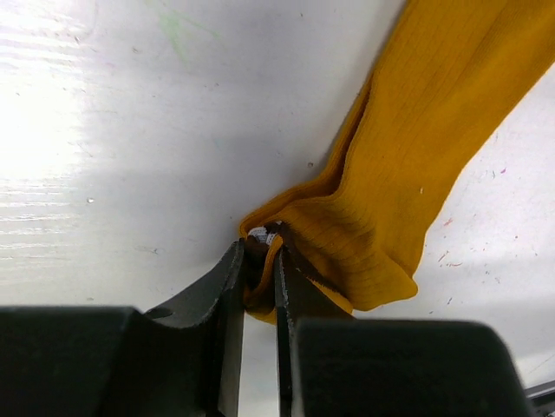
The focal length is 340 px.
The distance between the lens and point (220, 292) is 0.09 m.
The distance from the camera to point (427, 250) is 0.21 m.
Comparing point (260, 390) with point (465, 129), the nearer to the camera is point (465, 129).
